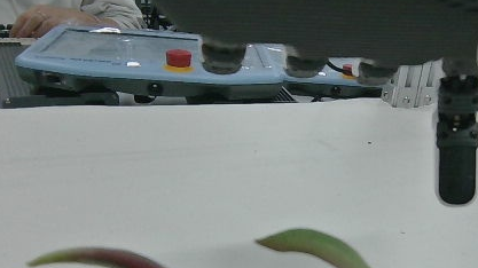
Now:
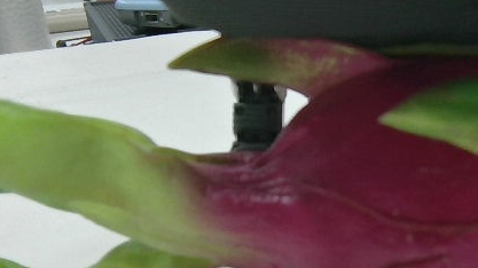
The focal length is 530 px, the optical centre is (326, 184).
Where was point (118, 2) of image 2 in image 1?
[20, 58]
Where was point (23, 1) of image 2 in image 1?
out of view
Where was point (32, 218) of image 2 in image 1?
out of view
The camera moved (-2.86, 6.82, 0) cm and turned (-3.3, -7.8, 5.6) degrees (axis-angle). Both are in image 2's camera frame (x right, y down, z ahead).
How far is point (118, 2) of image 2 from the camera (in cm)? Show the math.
Match in image 1: (20, 58)
Lens distortion: small
Corrected for the turn = (20, 58) rotated by (3.3, 7.8, -5.6) degrees = (95, 61)
Parallax in y = 61 - 2 = 59 px
Pixels from centre = 61 - 184 = -123 px
Depth = (focal length * move down - pixels from centre * move ahead) / parallax = (530 * 6.82 - (-123) * 0) / 59 = (3614.6 - 0) / 59 = 3614.6 / 59 = 61.3 cm
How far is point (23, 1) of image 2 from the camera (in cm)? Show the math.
Match in image 1: out of view, so can't triangulate
Estimated depth ~ 72.6 cm
